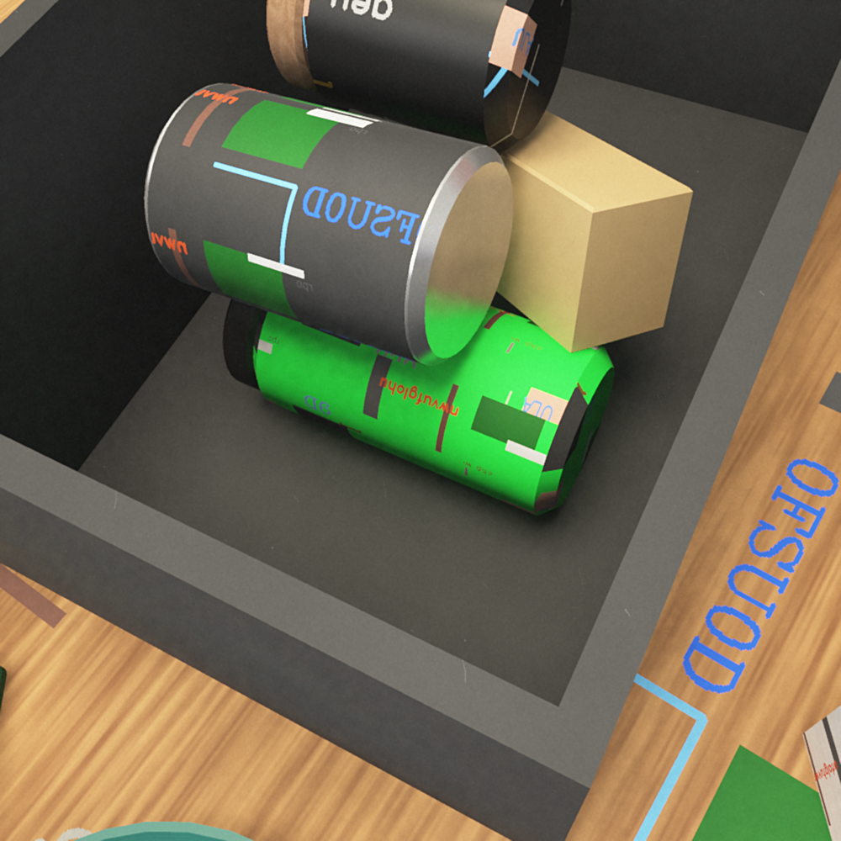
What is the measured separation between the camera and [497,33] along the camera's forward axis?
295mm

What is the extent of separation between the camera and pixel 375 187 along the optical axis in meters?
0.281

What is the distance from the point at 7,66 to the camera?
29.9 cm

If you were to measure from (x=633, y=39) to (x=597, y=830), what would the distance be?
1.232ft

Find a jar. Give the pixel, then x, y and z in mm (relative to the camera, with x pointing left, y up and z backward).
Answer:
(444, 415), at (-9, 2, -341)

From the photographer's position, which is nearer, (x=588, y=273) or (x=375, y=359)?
(x=588, y=273)

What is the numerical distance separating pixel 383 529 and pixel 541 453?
0.285 ft

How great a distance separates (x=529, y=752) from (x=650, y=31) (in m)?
0.402

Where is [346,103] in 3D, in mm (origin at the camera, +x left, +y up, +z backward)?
(27, 117, -343)

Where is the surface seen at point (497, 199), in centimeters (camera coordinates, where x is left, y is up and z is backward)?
(-2.6, 7.3, -30.9)

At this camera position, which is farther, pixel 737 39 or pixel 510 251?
pixel 737 39

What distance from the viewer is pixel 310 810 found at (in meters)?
0.336

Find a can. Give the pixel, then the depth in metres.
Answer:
(331, 219), 0.285 metres

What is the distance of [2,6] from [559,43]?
1.388 feet

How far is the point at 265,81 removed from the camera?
1.411ft

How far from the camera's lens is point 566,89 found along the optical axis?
0.504 metres

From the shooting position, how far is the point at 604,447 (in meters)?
0.395

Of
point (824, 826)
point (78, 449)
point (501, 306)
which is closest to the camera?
point (824, 826)

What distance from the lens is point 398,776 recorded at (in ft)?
1.085
